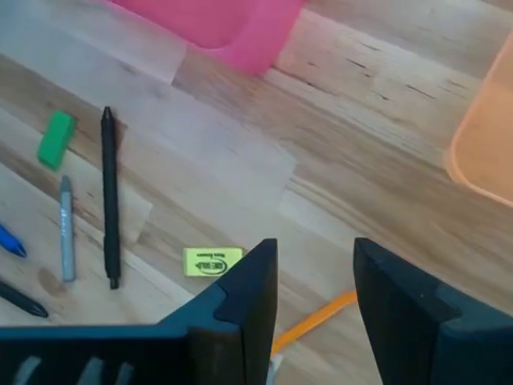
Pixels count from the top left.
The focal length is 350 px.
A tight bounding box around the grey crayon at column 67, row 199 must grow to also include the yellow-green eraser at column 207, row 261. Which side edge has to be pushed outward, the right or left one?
right
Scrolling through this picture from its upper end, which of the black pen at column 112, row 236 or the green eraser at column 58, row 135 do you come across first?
the green eraser
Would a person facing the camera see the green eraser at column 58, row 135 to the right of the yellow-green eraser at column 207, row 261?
yes
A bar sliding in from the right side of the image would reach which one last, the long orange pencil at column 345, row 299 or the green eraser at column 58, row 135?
the green eraser
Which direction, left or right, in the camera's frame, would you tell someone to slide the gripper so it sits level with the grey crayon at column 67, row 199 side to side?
left
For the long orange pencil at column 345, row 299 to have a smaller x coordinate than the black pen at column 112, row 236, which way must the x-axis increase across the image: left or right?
left
